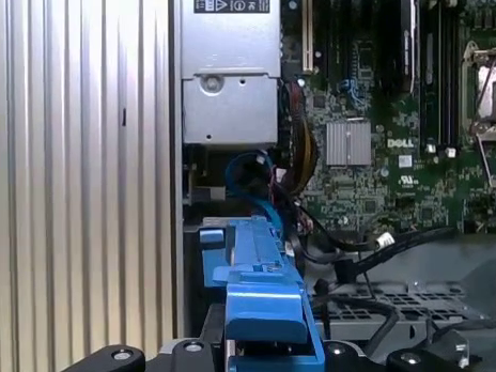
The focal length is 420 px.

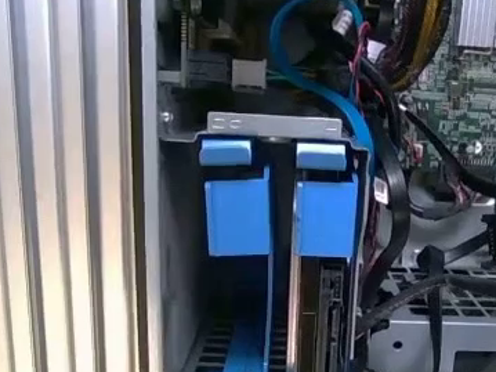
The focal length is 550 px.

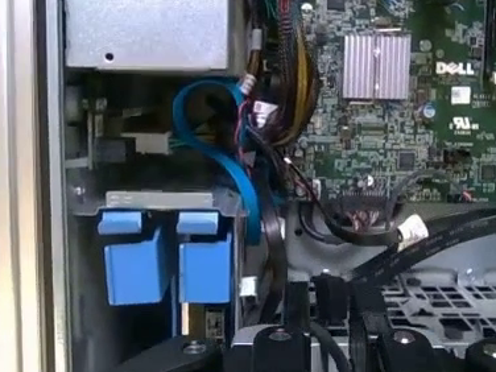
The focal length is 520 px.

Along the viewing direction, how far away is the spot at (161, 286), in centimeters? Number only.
22.9

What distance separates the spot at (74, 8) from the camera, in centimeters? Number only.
19.7

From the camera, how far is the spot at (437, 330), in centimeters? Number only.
30.1

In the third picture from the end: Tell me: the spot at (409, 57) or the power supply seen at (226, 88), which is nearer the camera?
power supply seen at (226, 88)

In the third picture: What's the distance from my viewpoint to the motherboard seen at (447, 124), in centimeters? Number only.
34.1

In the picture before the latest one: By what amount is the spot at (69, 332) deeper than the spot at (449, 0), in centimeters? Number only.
13.6

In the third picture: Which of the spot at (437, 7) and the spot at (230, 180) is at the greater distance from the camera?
spot at (437, 7)

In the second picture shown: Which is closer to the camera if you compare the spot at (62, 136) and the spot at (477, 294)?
spot at (477, 294)

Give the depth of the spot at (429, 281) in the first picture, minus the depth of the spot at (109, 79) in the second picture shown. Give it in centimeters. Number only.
11.2

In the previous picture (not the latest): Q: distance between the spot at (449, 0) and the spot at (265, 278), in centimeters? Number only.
18.8

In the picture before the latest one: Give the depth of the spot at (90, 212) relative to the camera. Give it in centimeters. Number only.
35.2

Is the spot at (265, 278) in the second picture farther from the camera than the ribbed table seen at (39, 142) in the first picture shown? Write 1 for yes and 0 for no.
0

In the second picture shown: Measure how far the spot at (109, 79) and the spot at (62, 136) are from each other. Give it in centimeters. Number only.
4.5

